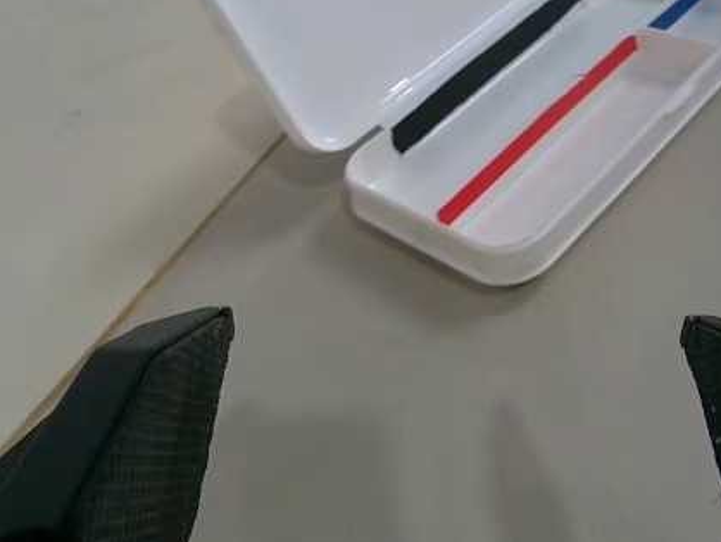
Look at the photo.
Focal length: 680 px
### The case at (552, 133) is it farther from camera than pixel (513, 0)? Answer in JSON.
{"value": false}

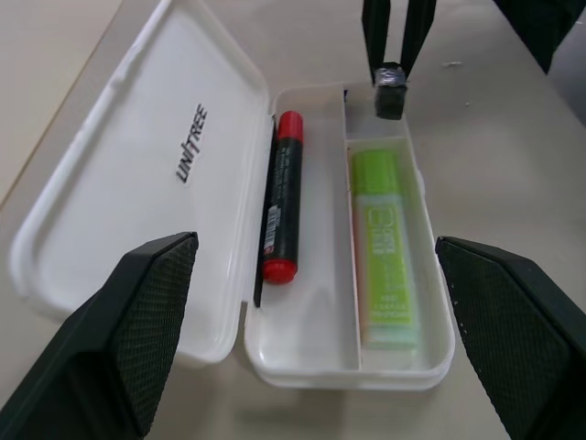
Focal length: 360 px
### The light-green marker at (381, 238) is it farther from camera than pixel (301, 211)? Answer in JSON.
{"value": false}

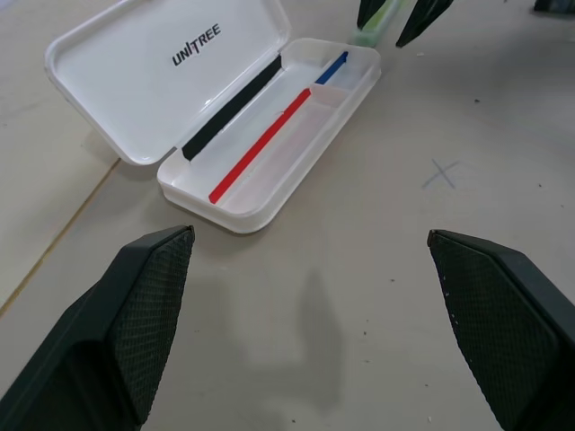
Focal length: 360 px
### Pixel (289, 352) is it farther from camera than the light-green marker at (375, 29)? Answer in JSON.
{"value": false}

